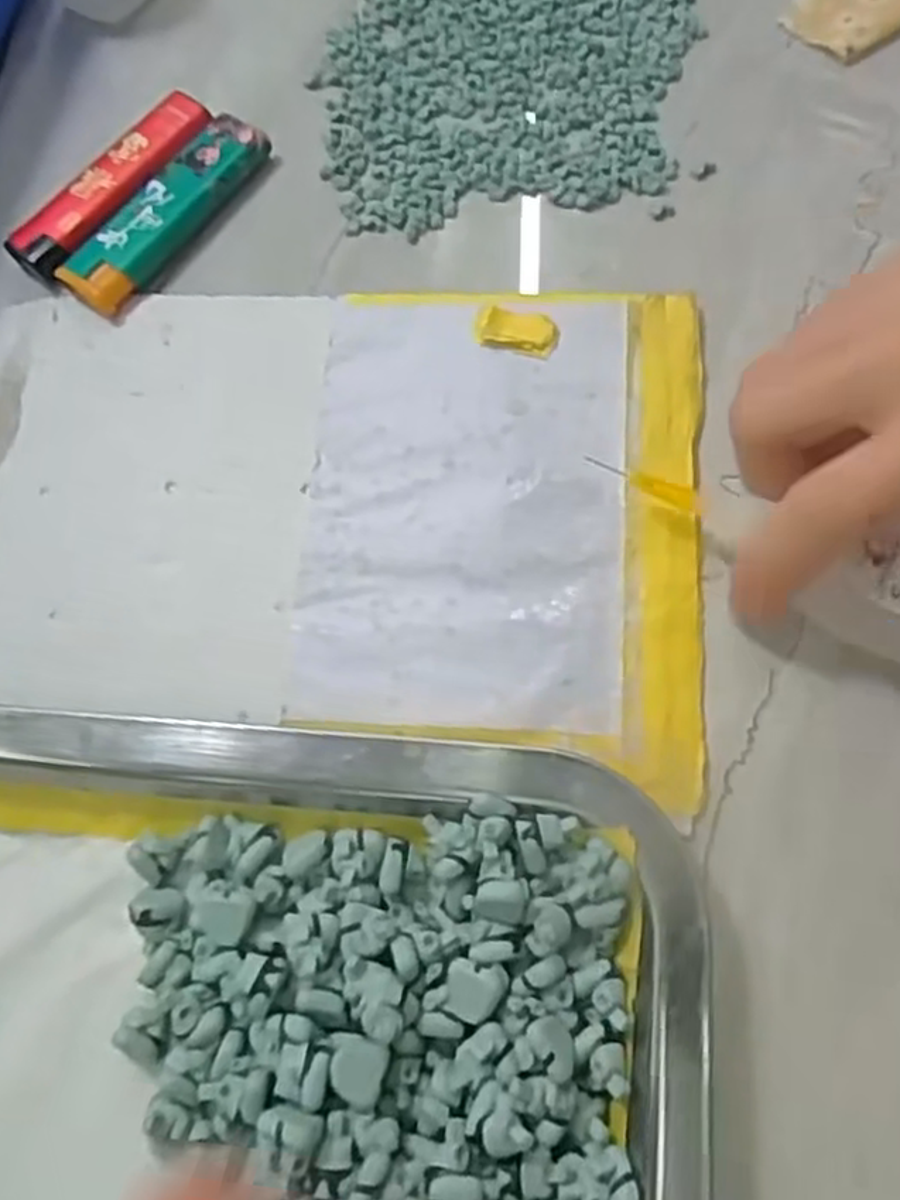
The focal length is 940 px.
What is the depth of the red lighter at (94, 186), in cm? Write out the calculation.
Opposite edges: (20, 266), (192, 97)
Physical size ≈ 7.9 cm
Size in pixels = √((192 − 20)² + (266 − 97)²) = 241 px
Depth = focal length × physical size ÷ size in pixels = 940 × 7.9 ÷ 241 = 30.8 cm
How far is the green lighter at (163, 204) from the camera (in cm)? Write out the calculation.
Opposite edges: (79, 302), (260, 131)
Physical size ≈ 8.1 cm
Size in pixels = √((260 − 79)² + (302 − 131)²) = 249 px
Depth = focal length × physical size ÷ size in pixels = 940 × 8.1 ÷ 249 = 30.6 cm
